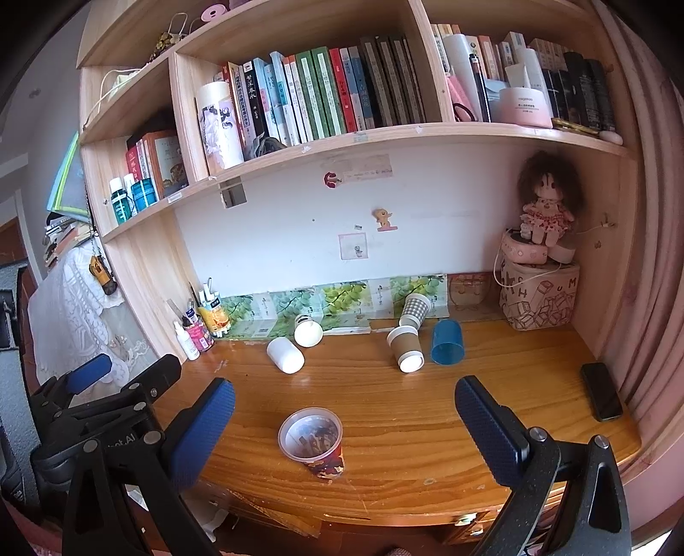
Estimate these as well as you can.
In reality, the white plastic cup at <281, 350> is 6.4 cm wide.
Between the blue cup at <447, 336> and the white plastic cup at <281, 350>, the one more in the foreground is the blue cup.
